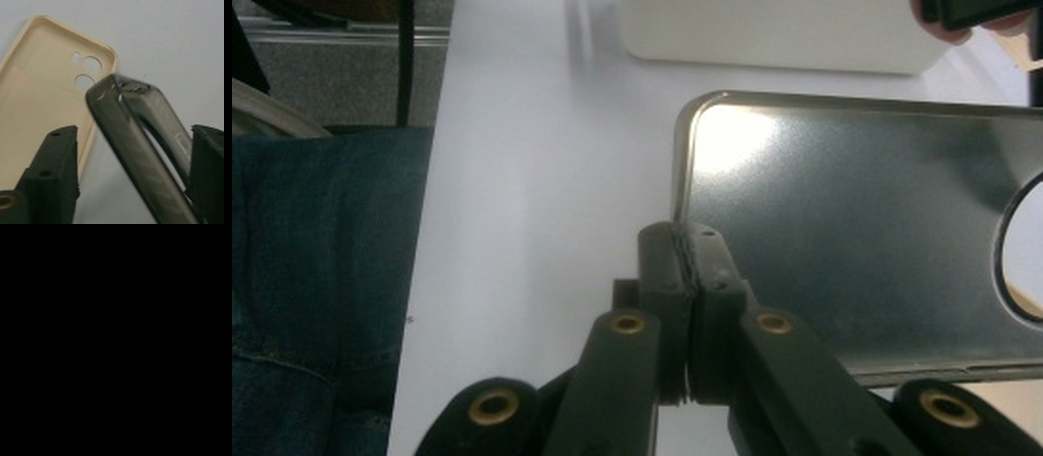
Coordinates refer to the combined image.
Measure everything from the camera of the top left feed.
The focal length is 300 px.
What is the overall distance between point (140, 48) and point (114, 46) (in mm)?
28

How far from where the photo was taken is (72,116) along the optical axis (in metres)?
0.23

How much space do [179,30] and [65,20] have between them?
127 millimetres

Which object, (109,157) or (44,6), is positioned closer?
(109,157)

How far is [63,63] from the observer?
25.4 centimetres

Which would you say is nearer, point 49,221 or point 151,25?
point 49,221

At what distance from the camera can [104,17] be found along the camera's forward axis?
29.7 centimetres

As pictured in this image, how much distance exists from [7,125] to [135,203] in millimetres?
108

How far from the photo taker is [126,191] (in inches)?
8.87

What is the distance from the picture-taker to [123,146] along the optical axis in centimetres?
9.1

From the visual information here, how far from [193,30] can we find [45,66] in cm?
17.9

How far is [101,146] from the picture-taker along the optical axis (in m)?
0.23

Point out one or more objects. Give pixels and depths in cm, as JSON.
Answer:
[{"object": "beige case", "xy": [17, 116], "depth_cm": 21.8}]

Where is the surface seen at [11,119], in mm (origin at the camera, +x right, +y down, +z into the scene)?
(-71, 6, 215)

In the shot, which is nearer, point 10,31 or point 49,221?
point 49,221

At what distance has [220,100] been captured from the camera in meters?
0.31

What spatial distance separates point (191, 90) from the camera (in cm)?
29.8

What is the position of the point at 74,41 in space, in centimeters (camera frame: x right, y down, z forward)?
(-3.2, -6.1, 26.6)
